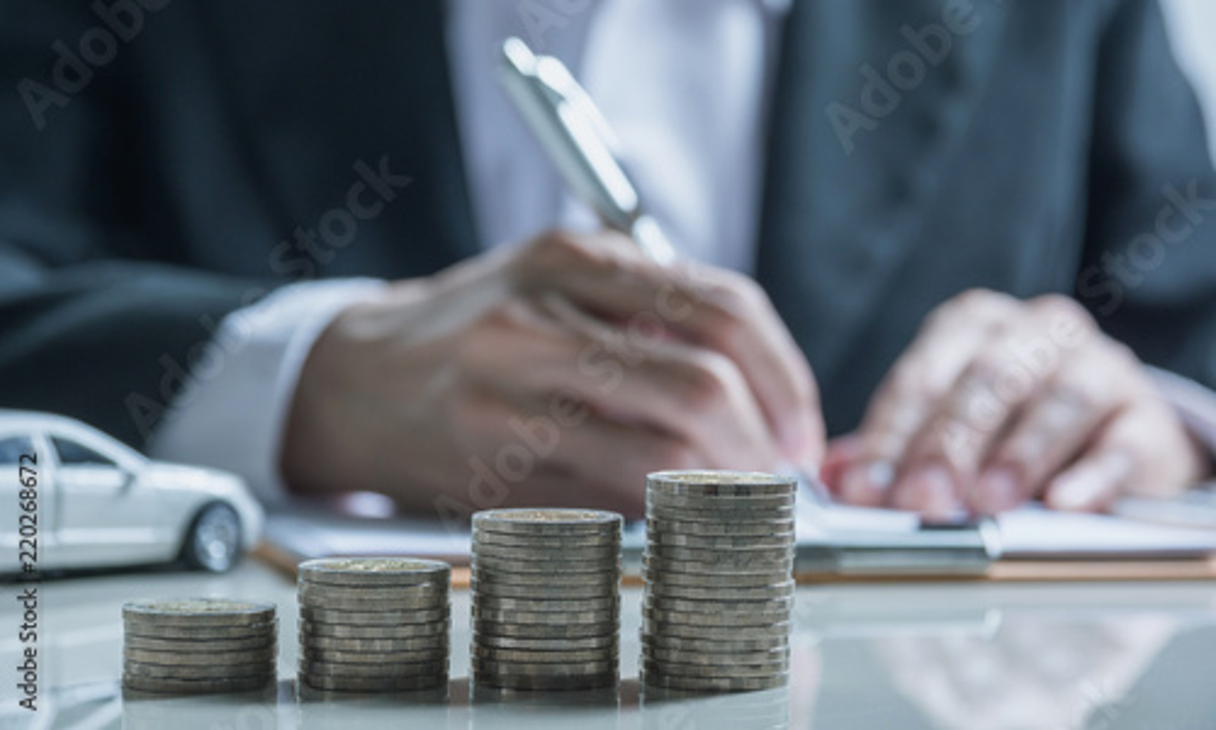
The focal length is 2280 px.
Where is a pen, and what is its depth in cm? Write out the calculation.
Location: (589, 164)
Edges: (507, 42), (823, 504)
Span in pixels = sqrt((823 - 507)^2 + (504 - 42)^2) = 560 px
Actual span: about 13.2 cm
Depth = focal length * actual span / span in pixels = 2280 * 13.2 / 560 = 53.7 cm
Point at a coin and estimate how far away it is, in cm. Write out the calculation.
Location: (198, 614)
Edges: (122, 614), (273, 614)
Span in pixels = 273 - 122 = 151 px
Actual span: about 2.5 cm
Depth = focal length * actual span / span in pixels = 2280 * 2.5 / 151 = 37.7 cm
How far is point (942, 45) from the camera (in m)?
0.753
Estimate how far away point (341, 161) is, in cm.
73.2
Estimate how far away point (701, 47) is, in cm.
77.2
